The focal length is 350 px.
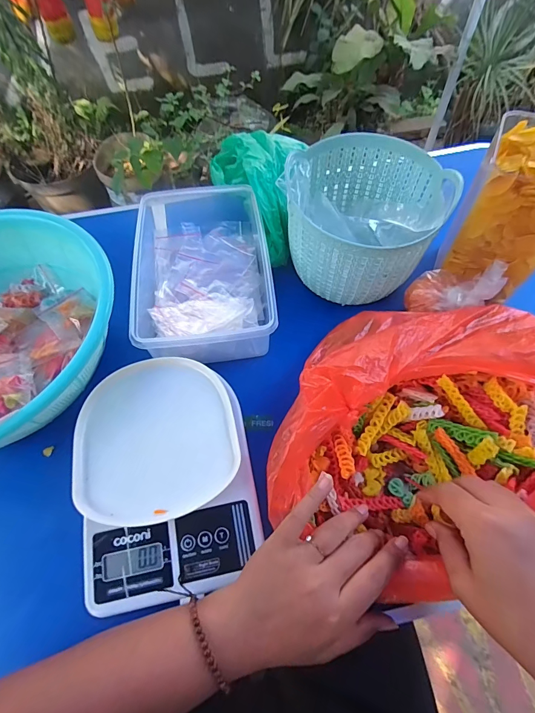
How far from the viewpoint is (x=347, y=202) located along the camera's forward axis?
0.502 meters

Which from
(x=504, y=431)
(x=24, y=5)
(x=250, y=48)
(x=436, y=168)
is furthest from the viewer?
(x=250, y=48)

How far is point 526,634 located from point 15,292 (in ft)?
1.916

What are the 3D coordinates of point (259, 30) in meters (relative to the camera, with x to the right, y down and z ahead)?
(-0.036, -1.417, 1.540)

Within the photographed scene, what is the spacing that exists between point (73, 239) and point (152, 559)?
0.344m

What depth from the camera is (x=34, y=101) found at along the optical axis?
1151 millimetres

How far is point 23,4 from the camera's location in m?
1.144

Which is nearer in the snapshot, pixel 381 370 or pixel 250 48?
pixel 381 370

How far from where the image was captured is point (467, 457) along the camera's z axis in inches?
12.76

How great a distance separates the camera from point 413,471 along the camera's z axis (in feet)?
1.187

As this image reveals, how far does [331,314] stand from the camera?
46.1cm

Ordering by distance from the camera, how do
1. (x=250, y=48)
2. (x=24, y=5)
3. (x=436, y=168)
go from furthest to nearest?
(x=250, y=48), (x=24, y=5), (x=436, y=168)

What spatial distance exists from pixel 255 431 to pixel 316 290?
191mm

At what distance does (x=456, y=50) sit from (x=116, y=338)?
63.89 inches

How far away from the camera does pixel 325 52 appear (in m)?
1.479

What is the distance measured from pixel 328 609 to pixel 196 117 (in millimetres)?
1383

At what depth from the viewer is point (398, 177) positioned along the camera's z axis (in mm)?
453

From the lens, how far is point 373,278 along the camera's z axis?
0.391 m

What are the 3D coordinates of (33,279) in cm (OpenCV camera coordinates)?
(-30.7, -10.1, 46.6)

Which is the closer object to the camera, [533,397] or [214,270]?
[533,397]

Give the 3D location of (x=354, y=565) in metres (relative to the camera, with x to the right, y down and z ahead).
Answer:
(0.065, 0.156, 0.266)

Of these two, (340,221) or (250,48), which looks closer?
(340,221)

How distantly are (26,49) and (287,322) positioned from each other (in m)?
1.368
